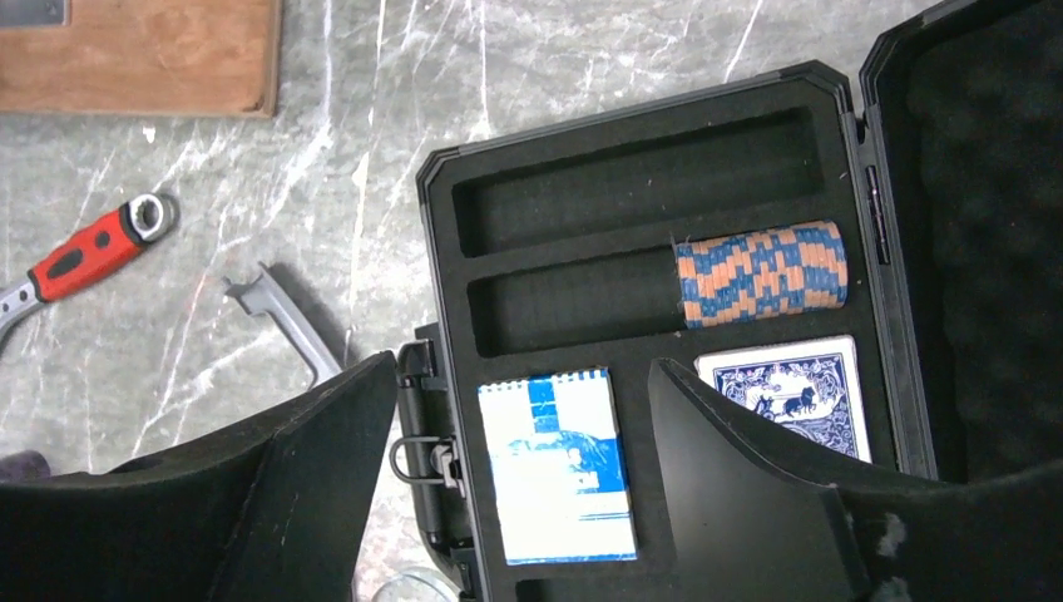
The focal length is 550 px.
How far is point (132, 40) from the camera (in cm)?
37.8
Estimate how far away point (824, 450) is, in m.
0.083
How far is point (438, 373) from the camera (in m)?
0.286
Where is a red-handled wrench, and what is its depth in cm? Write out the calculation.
Position in the image: (104, 245)
Edges: (67, 241), (93, 283)
Size in pixels = √((93 − 67)² + (283 − 241)²) = 49 px
Real size ≈ 3.5 cm
Depth = focal length × real size ÷ size in pixels = 550 × 3.5 ÷ 49 = 39.3 cm
